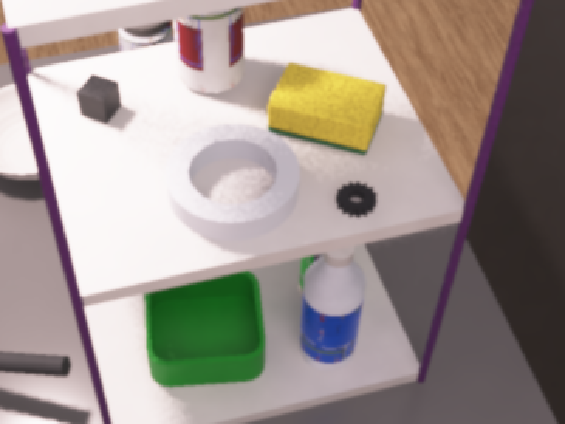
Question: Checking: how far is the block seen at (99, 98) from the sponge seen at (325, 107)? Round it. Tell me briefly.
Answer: About 0.20 m apart.

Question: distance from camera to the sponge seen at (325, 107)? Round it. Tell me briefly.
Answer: The depth is 0.86 m.

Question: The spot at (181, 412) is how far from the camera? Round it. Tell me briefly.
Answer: Somewhere near 1.00 m.

